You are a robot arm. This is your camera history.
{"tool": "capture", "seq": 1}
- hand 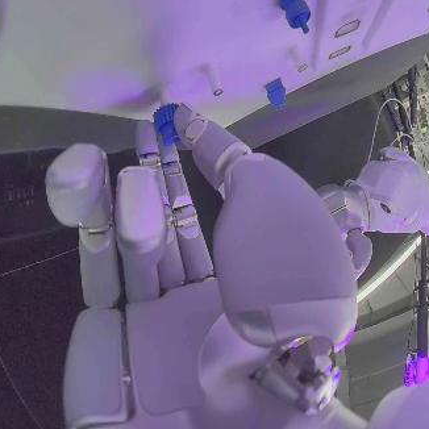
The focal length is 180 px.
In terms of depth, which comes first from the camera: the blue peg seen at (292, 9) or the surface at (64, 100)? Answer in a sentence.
The blue peg seen at (292, 9) sits closer.
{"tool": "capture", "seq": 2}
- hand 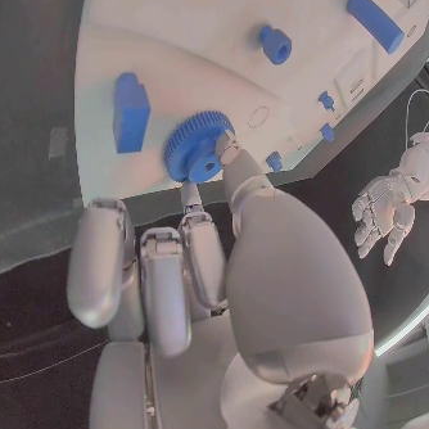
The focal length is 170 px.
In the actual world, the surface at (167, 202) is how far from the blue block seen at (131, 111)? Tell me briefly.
Estimated: 15.8 cm.
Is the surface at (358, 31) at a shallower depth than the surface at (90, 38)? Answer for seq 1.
nope
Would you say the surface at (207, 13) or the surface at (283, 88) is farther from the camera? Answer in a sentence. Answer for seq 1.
It would be the surface at (283, 88).
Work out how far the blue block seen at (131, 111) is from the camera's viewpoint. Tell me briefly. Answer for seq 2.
Close to 6.1 cm.
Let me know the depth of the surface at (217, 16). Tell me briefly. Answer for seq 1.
7.1 cm or so.
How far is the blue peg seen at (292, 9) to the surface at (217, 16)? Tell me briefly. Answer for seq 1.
About 4.3 cm.
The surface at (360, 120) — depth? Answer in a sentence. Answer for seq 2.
I'd say 34.8 cm.
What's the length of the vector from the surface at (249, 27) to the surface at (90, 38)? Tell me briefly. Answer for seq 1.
About 9.3 cm.
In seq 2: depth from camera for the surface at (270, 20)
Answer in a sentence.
The camera is 6.9 cm from the surface at (270, 20).
